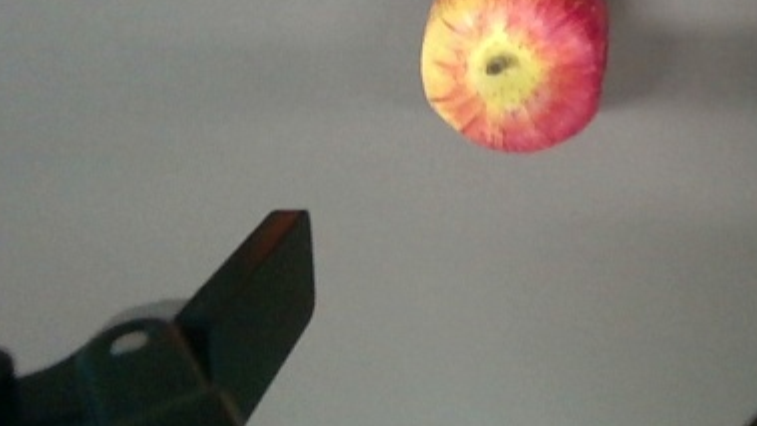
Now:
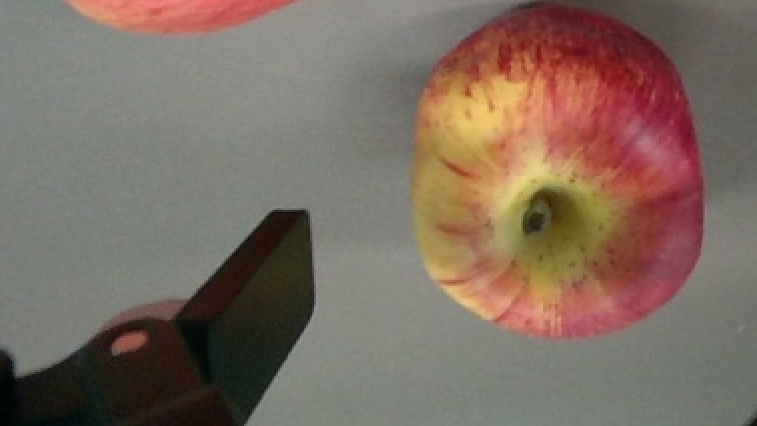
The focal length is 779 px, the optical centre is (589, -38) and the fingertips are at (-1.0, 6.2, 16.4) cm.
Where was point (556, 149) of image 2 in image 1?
[512, 25]
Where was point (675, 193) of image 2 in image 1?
[580, 63]
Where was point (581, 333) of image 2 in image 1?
[514, 148]
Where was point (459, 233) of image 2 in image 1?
[448, 67]
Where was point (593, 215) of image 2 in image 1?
[529, 70]
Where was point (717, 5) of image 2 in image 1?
out of view
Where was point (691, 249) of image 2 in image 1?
[587, 101]
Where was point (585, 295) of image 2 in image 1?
[518, 120]
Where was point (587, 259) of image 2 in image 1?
[522, 98]
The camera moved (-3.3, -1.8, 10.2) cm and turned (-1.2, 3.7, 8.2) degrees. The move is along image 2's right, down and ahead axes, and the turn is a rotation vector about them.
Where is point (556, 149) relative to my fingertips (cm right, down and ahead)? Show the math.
Match in image 1: (512, 25)
Lens distortion: small
Corrected for the turn = (512, 25) rotated by (1.2, -3.7, -8.2) degrees = (470, 23)
Shift in y = 23 - 149 = -126 px
Pixels from centre = 23 - (-38) = 61 px
Depth = (focal length · move down - pixels from centre · move ahead) / shift = (779 · (-1.8) - 61 · 10.2) / (-126) = (-1402.2 - 622.2) / (-126) = -2024.4 / (-126) = 16.1 cm
Right of the camera = (x - centre x) · depth / focal length = (556 - 589) · 16.1 / 779 = -0.7 cm
Down from the camera = (y - centre y) · depth / focal length = (149 - (-38)) · 16.1 / 779 = 3.9 cm
From the fingertips = (right, down, depth) - fingertips = (-0.7, 3.9, 16.1) - (-1.0, 6.2, 16.4) = (0.3, -2.3, -0.3) cm
Would the fingertips close on that exact spot? no
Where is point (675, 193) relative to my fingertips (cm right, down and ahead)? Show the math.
Match in image 1: (580, 63)
Lens distortion: small
Corrected for the turn = (580, 63) rotated by (1.2, -3.7, -8.2) degrees = (543, 51)
Shift in y = 51 - 193 = -142 px
Pixels from centre = 51 - (-38) = 89 px
Depth = (focal length · move down - pixels from centre · move ahead) / shift = (779 · (-1.8) - 89 · 10.2) / (-142) = (-1402.2 - 907.8) / (-142) = -2310 / (-142) = 16.3 cm
Right of the camera = (x - centre x) · depth / focal length = (675 - 589) · 16.3 / 779 = 1.8 cm
Down from the camera = (y - centre y) · depth / focal length = (193 - (-38)) · 16.3 / 779 = 4.8 cm
From the fingertips = (right, down, depth) - fingertips = (1.8, 4.8, 16.3) - (-1.0, 6.2, 16.4) = (2.8, -1.4, -0.1) cm
Would the fingertips close on that exact spot? maybe
